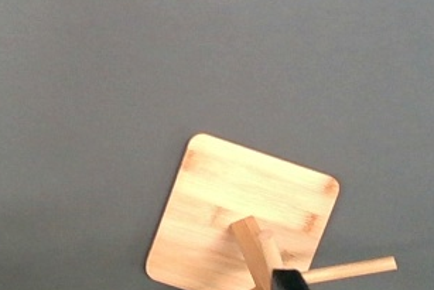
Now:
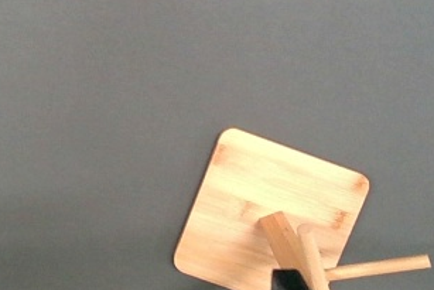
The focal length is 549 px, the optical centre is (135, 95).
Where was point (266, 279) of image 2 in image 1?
[239, 284]
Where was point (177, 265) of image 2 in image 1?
[149, 273]
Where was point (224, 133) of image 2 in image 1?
[193, 139]
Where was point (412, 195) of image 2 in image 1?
[381, 197]
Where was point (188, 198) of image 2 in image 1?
[159, 205]
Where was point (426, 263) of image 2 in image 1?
[392, 265]
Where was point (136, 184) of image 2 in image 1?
[106, 192]
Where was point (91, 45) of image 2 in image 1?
[57, 53]
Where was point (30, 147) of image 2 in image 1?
out of view
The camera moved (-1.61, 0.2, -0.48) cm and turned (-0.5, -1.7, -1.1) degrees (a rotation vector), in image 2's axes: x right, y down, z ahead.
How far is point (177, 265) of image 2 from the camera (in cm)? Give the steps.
Match in image 1: (149, 273)
Lens distortion: small
With the camera's turn undone = (149, 273) rotated by (0.5, 1.7, 1.1) degrees = (162, 268)
Parallax in x = 162 − 177 = -15 px
Pixels from centre = 162 − 135 = 27 px
Depth = (focal length × move right − pixels from centre × move ahead) ÷ parallax = (549 × (-1.61) − 27 × (-0.48)) ÷ (-15) = (-883.89 − (-12.96)) ÷ (-15) = -870.93 ÷ (-15) = 58.1 cm
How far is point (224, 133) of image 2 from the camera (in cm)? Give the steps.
Match in image 1: (193, 139)
Lens distortion: small
With the camera's turn undone = (193, 139) rotated by (0.5, 1.7, 1.1) degrees = (209, 136)
Parallax in x = 209 − 224 = -15 px
Pixels from centre = 209 − 135 = 74 px
Depth = (focal length × move right − pixels from centre × move ahead) ÷ parallax = (549 × (-1.61) − 74 × (-0.48)) ÷ (-15) = (-883.89 − (-35.52)) ÷ (-15) = -848.37 ÷ (-15) = 56.6 cm
